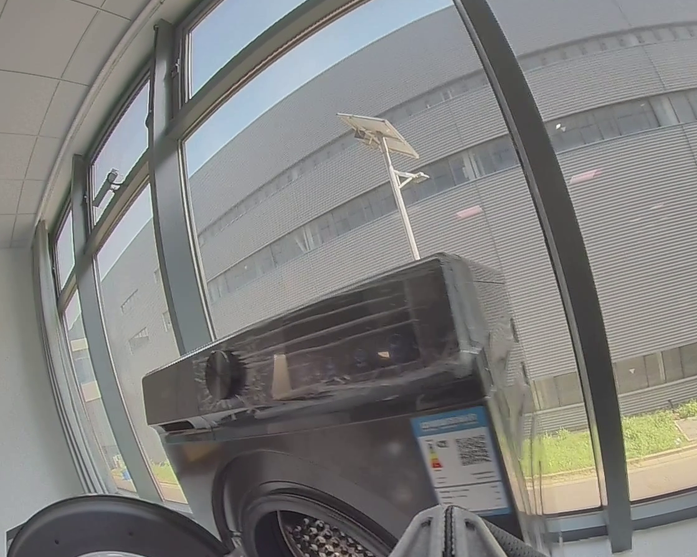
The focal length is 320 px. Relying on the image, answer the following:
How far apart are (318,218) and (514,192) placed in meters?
0.647

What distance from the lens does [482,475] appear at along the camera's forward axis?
0.756ft

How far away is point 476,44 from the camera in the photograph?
2.557 feet

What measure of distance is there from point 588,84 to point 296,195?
0.998 m

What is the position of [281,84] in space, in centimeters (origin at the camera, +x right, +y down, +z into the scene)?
(-31.3, -82.0, 133.8)

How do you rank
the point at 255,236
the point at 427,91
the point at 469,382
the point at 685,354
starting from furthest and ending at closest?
1. the point at 255,236
2. the point at 427,91
3. the point at 685,354
4. the point at 469,382

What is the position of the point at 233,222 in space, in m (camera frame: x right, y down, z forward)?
(-0.494, -0.245, 1.431)

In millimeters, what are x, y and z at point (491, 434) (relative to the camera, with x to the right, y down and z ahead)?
(115, 129, 229)

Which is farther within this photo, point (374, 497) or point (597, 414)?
point (597, 414)

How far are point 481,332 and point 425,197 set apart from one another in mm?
741

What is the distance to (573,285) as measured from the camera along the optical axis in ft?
2.032

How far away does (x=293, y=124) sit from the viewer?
4.167ft

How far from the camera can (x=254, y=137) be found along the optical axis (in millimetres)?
1399

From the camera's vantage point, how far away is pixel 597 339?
584mm

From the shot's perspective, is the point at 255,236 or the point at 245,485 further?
the point at 255,236

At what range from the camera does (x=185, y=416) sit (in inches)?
17.98

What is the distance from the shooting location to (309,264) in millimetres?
1167

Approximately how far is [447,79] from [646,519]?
148.8 cm

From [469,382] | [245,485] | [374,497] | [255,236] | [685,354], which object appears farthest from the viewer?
[255,236]

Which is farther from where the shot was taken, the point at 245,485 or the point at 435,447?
the point at 245,485

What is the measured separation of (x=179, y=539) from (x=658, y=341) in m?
1.126

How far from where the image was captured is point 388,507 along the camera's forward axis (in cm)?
28.5

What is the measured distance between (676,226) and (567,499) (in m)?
0.871
